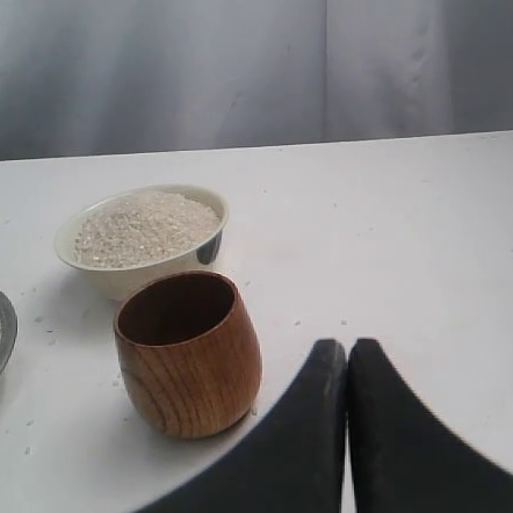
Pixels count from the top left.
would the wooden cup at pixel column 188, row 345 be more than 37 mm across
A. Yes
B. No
A. Yes
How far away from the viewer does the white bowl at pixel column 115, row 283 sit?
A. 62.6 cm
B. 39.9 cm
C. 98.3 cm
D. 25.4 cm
B. 39.9 cm
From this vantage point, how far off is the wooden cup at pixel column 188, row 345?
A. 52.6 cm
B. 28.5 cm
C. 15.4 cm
B. 28.5 cm
